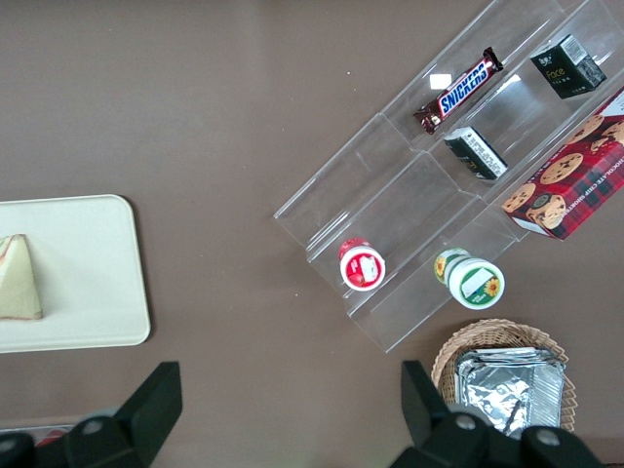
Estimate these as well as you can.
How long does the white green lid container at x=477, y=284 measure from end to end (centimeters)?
7.9 centimetres

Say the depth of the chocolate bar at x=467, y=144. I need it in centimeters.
46.0 centimetres

